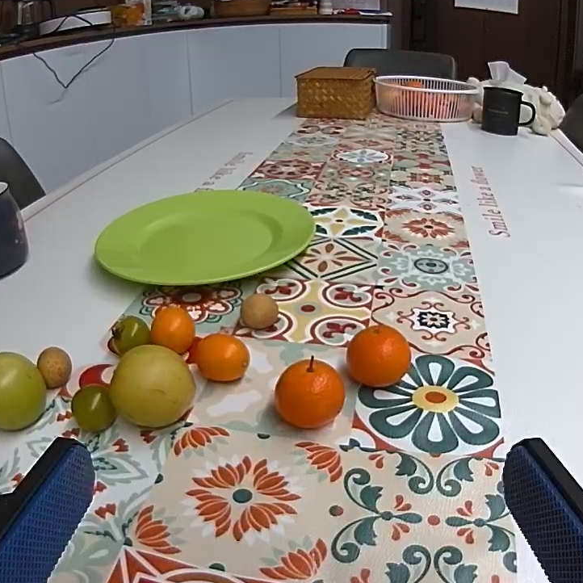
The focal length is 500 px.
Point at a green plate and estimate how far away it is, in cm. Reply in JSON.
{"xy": [221, 234], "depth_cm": 51.2}
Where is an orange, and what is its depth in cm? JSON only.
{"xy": [312, 391], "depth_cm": 27.4}
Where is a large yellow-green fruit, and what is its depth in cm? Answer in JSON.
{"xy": [10, 387], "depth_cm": 26.6}
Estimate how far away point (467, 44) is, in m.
2.210
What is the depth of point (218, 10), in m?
2.054
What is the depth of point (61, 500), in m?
0.092
